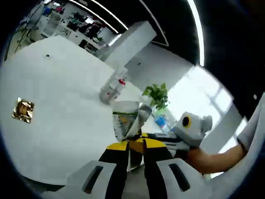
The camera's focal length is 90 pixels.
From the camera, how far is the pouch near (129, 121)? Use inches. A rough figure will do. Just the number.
5
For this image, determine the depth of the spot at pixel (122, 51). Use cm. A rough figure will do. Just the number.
257
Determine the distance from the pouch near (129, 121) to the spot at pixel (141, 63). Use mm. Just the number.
3629
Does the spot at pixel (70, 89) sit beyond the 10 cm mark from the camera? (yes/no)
Yes
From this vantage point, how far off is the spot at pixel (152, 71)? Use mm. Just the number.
3033
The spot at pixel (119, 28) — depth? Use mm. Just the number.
4397
